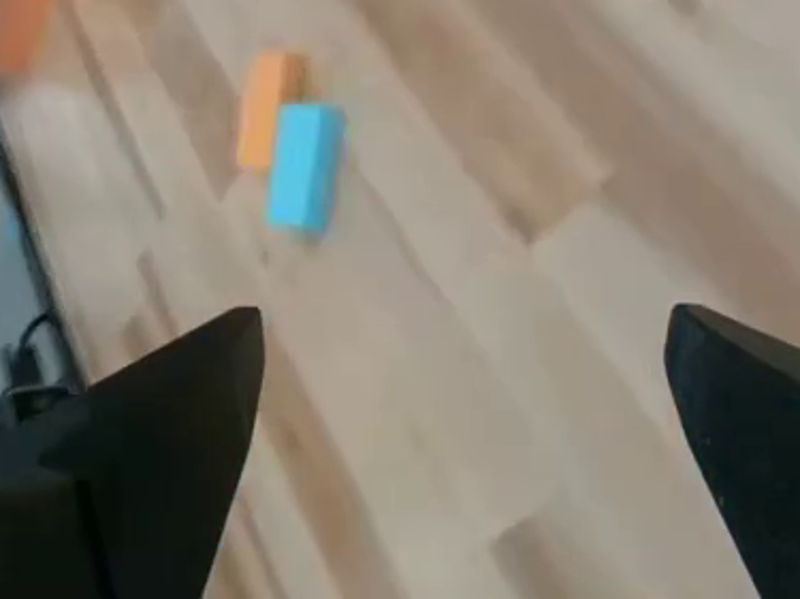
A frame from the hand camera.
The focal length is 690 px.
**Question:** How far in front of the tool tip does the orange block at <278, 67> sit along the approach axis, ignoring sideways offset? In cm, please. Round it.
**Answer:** 26 centimetres ahead.

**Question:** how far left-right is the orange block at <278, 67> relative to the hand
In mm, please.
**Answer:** 73 millimetres left or so.

